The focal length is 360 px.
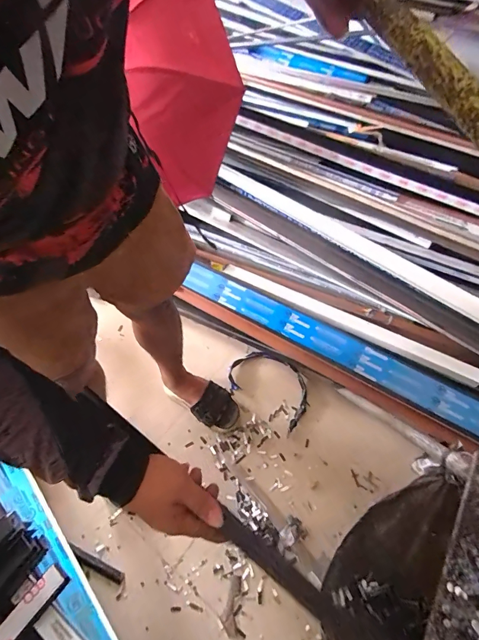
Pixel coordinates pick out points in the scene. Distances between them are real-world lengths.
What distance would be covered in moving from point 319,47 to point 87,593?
2327 mm

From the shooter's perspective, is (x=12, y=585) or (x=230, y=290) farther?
(x=230, y=290)

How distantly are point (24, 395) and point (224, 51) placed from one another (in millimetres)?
1238

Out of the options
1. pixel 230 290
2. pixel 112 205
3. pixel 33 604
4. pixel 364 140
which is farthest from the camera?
pixel 364 140

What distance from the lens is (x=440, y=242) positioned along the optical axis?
1207mm

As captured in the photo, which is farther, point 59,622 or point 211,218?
point 211,218

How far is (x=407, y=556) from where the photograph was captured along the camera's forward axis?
2.191 feet

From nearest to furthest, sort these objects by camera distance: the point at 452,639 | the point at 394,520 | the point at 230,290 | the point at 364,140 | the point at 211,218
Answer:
the point at 452,639, the point at 394,520, the point at 230,290, the point at 211,218, the point at 364,140

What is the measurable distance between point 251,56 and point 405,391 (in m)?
1.800

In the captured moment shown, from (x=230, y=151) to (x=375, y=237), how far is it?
634mm

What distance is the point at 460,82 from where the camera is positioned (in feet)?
0.716

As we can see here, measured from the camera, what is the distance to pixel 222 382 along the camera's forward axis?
1182 mm

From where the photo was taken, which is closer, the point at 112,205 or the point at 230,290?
the point at 112,205

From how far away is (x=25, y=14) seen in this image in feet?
0.675

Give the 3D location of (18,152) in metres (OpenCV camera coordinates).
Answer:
(-0.159, -0.121, 0.261)

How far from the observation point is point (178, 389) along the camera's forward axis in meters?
1.058

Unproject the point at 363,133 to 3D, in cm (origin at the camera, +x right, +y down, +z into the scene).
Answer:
(52.1, -78.3, 152.4)

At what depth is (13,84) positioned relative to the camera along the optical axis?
0.745 feet

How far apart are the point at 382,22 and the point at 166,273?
522mm

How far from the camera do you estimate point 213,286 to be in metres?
1.187

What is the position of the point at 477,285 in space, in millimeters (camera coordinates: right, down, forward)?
(748, -107, 1137)

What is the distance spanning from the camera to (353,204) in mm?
1324

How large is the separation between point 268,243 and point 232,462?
74.1cm
